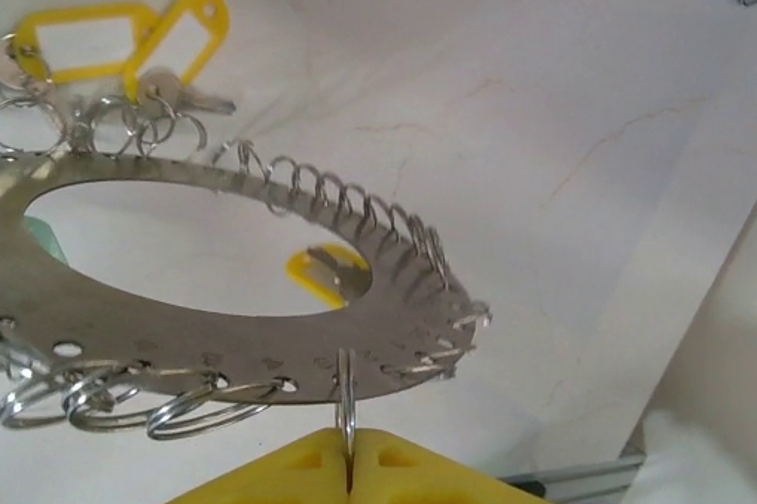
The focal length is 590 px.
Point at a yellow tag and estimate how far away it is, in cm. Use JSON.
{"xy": [192, 28], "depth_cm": 20.9}
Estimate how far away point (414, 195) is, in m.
0.30
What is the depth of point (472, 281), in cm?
35.4
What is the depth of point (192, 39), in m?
0.21
